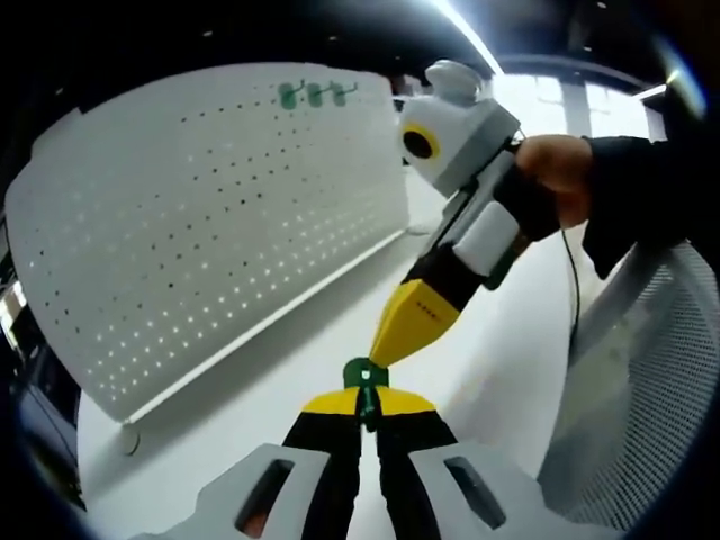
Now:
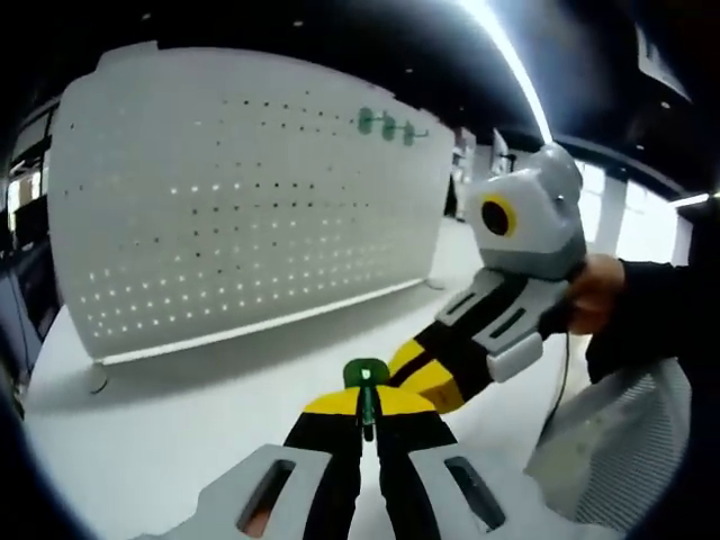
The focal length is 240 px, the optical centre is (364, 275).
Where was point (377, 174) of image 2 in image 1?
[318, 142]
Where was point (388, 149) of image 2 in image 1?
[323, 114]
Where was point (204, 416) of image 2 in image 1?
[228, 436]
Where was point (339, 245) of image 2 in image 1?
[304, 224]
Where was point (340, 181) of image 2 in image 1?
[282, 162]
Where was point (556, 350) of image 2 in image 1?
[560, 260]
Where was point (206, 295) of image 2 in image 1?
[194, 319]
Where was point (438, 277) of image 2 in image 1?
[418, 223]
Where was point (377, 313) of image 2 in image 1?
[366, 277]
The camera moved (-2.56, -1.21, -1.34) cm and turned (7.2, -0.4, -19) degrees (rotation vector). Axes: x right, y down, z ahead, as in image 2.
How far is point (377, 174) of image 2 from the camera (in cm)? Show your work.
Same point in image 1: (318, 142)
Lens distortion: too large to triangulate
Estimated depth ≈ 36.5 cm
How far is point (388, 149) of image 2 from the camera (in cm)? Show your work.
Same point in image 1: (323, 114)
Lens distortion: too large to triangulate
Estimated depth ≈ 35.8 cm
